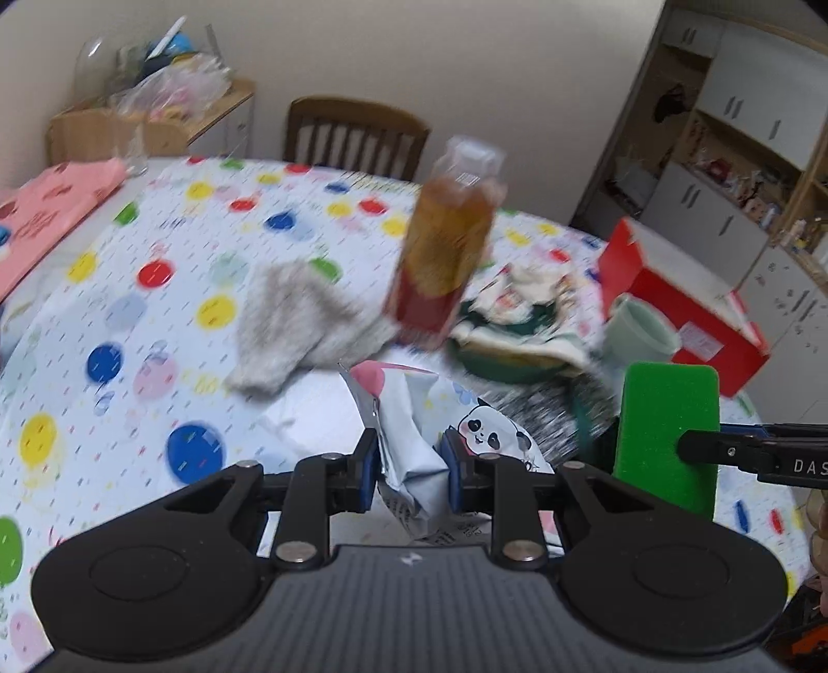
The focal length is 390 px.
Q: In the real world, how wide is the bottle near <461, 197>? Reply in plain English.
A: Around 0.062 metres across.
Q: Now find how far the grey knitted cloth near <297, 321> is from the bottle near <461, 197>. Reply in plain English.
A: Roughly 0.153 metres.
